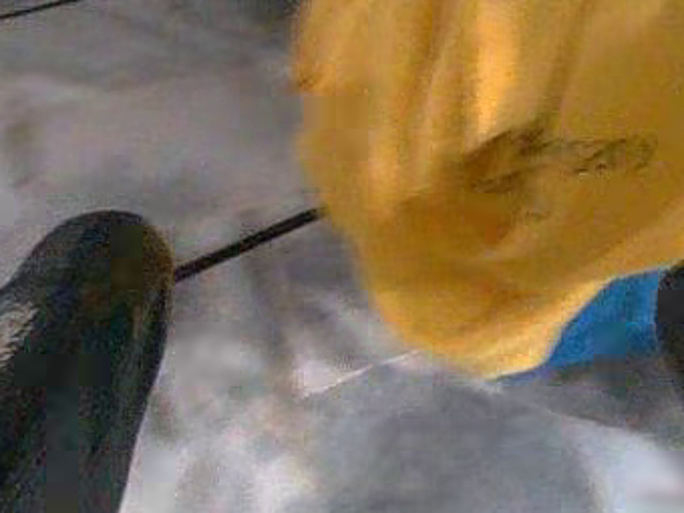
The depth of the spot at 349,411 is 0.940m.
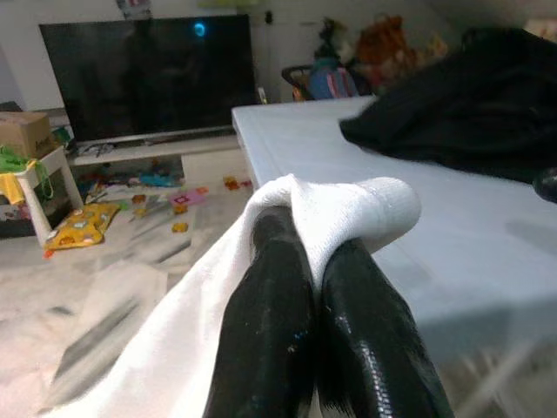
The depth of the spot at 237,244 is 0.106m.
